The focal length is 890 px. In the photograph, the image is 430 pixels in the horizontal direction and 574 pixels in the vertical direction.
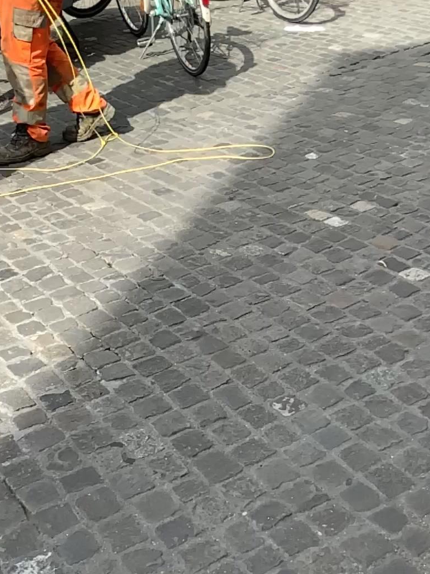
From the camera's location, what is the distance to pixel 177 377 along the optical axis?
258cm

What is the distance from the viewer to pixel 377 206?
3635mm

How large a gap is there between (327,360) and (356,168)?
5.30 ft

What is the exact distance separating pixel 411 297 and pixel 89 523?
55.3 inches

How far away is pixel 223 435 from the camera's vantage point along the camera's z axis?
2331mm

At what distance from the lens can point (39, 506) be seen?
6.91ft

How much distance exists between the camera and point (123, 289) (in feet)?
10.1

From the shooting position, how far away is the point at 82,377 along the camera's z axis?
8.50 feet

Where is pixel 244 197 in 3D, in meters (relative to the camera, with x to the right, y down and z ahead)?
(0.12, -0.38, 3.77)

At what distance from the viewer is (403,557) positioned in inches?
76.1

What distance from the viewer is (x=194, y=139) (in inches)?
177

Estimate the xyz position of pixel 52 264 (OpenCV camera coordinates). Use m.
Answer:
(-0.60, -0.08, 3.28)

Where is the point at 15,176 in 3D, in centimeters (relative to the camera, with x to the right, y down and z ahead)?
(-93, -51, 416)

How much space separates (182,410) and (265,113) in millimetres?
2709

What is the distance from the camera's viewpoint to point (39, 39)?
422 cm
